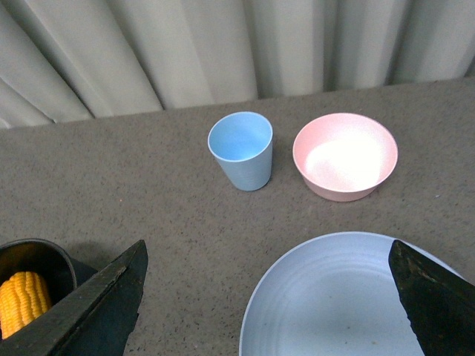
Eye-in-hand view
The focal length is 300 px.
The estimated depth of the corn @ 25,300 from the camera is 31.6 cm.
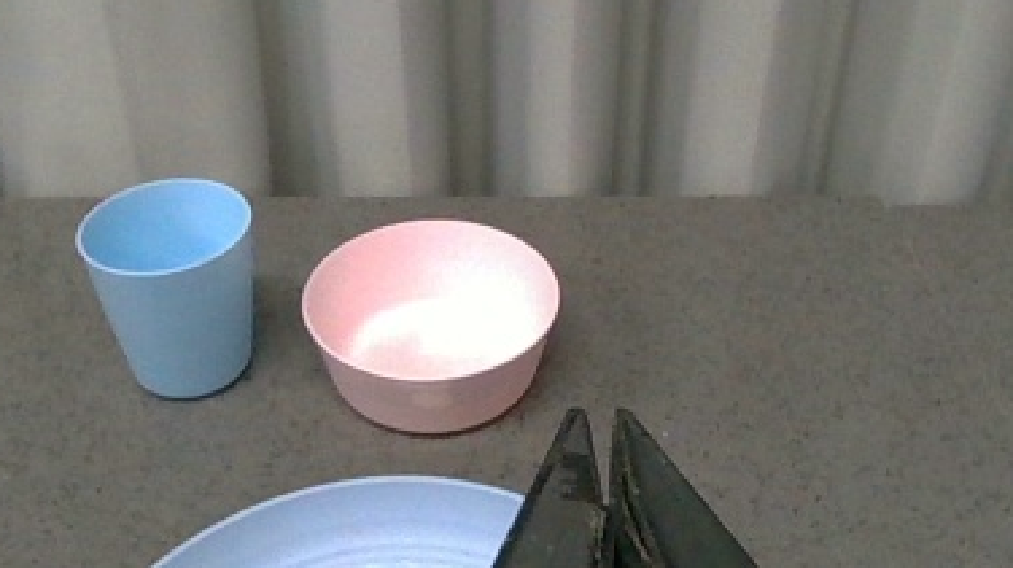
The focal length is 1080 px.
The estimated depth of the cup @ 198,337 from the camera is 48.3 cm.
